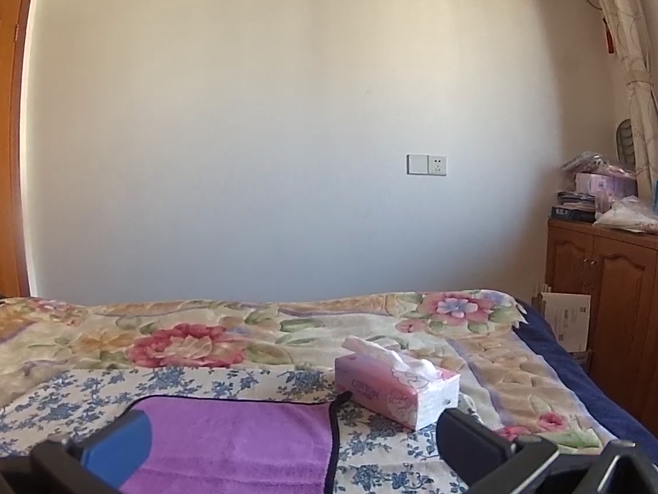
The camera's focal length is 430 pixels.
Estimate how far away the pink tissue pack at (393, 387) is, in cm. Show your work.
Physical span ~ 8.2 cm
Edge pixels: (383, 414), (407, 356)
Apparent span = sqrt((407 - 383)**2 + (414 - 356)**2) = 63 px
Depth = focal length * physical span / apparent span = 430 * 8.2 / 63 = 56.0 cm
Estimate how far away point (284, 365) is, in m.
0.754
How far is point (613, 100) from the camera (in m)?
1.499
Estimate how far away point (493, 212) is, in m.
1.741
